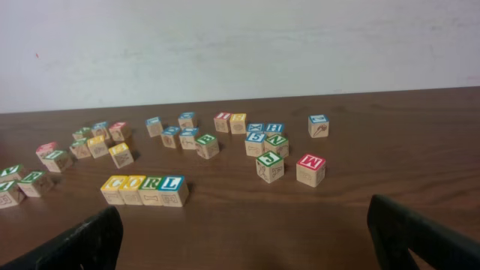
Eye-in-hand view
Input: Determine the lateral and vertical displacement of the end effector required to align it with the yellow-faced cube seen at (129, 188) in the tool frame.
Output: 15.2 cm to the left; 13.9 cm down
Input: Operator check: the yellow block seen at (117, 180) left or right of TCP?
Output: left
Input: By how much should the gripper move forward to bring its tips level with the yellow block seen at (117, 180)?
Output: 22.5 cm
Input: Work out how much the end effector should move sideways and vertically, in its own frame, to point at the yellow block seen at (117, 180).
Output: 18.0 cm to the left; 14.1 cm down
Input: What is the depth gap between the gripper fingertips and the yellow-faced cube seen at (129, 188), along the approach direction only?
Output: 20.3 cm
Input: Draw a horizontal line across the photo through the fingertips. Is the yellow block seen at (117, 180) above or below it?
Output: above
